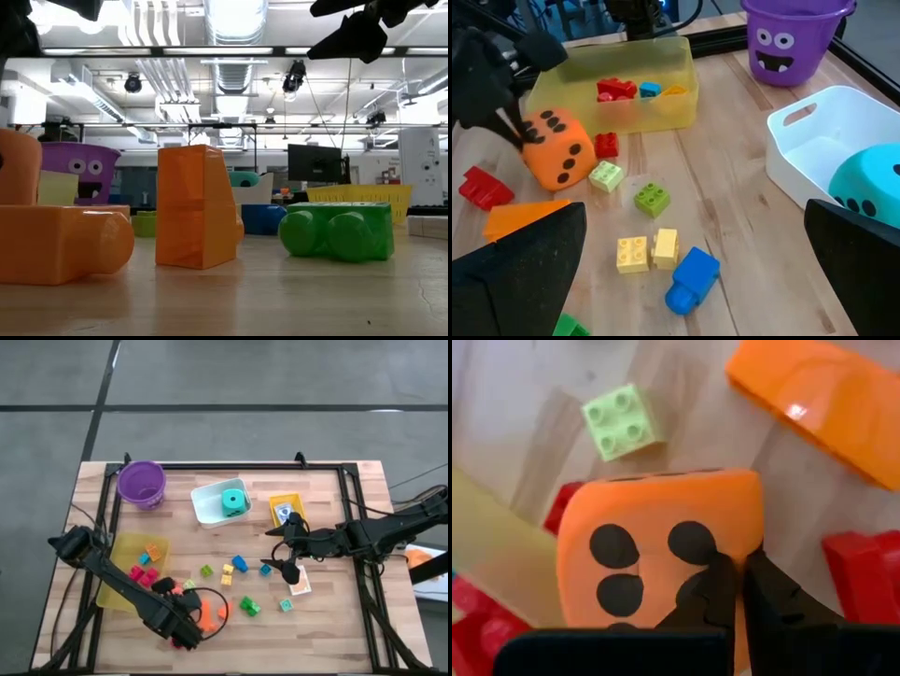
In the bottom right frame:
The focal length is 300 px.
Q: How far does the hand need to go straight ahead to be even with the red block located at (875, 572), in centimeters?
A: 2.3cm
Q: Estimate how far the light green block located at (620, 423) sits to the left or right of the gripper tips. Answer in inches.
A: left by 2.1in
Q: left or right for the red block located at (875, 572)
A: right
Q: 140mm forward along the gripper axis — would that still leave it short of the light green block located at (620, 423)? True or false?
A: false
